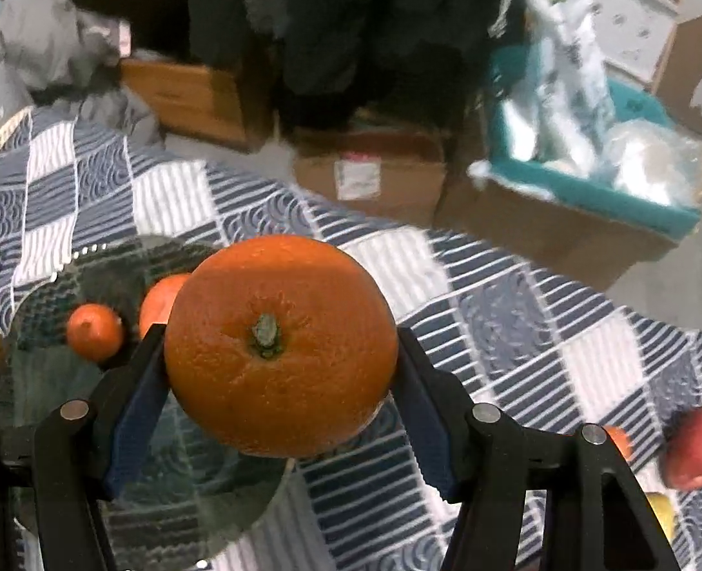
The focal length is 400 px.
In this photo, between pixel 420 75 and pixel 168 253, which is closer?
pixel 168 253

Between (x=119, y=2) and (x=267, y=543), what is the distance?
1025 mm

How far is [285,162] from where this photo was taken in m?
0.849

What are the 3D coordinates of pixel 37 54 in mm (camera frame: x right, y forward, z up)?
(-557, 461, 411)

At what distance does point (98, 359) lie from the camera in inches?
9.98

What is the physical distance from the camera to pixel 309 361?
87 mm

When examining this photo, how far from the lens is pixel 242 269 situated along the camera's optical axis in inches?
3.74

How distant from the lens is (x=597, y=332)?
0.285 metres

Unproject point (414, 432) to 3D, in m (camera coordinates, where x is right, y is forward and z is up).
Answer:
(0.016, 0.091, -0.035)

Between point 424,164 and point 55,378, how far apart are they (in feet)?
2.041

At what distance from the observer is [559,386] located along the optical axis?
0.279m

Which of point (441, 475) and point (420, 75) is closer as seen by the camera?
point (441, 475)

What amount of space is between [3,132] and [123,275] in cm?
32.2

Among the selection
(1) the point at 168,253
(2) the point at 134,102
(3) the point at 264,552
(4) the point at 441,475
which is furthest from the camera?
(2) the point at 134,102

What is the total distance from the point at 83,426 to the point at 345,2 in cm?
50.0

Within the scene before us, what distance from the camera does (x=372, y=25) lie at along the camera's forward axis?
471 millimetres

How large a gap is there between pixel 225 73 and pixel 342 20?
0.344 metres

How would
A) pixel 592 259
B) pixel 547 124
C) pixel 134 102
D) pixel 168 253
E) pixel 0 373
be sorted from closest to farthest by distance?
pixel 0 373, pixel 168 253, pixel 547 124, pixel 592 259, pixel 134 102

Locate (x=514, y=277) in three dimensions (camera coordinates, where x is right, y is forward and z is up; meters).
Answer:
(0.132, 0.302, 0.003)

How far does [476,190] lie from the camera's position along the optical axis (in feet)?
1.639

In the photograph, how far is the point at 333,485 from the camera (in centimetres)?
22.4

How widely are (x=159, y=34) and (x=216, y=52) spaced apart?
391mm

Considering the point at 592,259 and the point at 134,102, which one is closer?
the point at 592,259
